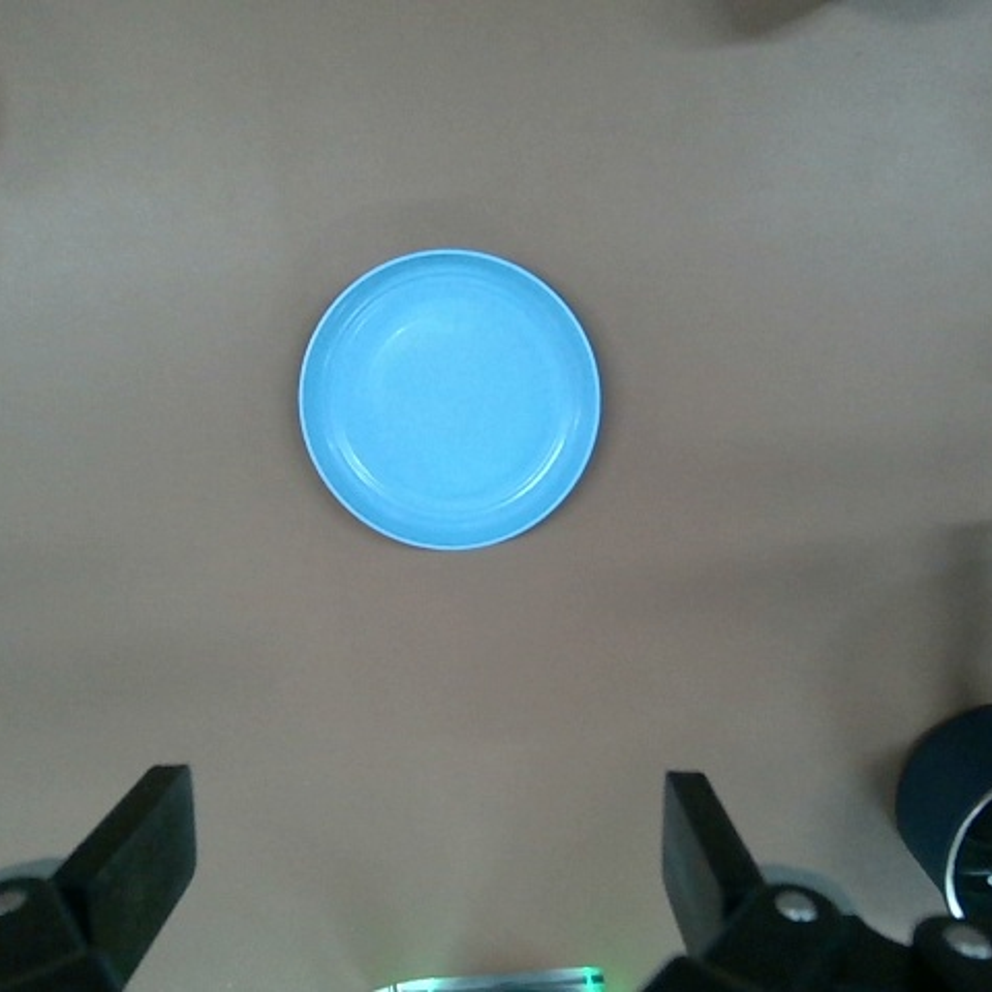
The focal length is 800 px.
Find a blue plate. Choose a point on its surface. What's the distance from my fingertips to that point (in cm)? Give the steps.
Where the fingertips would meet: pixel (436, 790), depth: about 16.4 cm
Blue plate: pixel (449, 377), depth: about 54.4 cm
Ahead = object depth - fingertip depth = 54.4 - 16.4 = 38.0 cm
Right of the fingertips: about -1.6 cm
Down from the fingertips: about -14.3 cm
Total distance = sqrt(ahead^2 + right^2 + down^2) = sqrt(38.0^2 + (-1.6)^2 + (-14.3)^2) = 40.6 cm
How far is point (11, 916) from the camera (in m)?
0.103
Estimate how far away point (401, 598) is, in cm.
58.6
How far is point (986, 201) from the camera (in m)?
0.524
